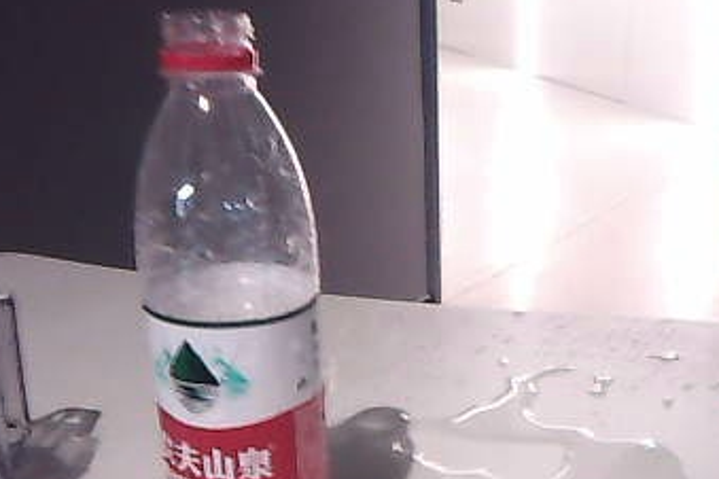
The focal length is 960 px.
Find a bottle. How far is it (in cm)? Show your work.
Pixel: (228, 255)
Endpoints: (147, 318), (314, 305)
Size in the image = √((314 − 147)² + (318 − 305)²) = 168 px
Actual size ≈ 5.8 cm
Depth = focal length × actual size / size in the image = 960 × 5.8 / 168 = 33.1 cm
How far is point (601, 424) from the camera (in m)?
0.545
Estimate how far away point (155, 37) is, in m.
1.817
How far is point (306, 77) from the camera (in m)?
2.251
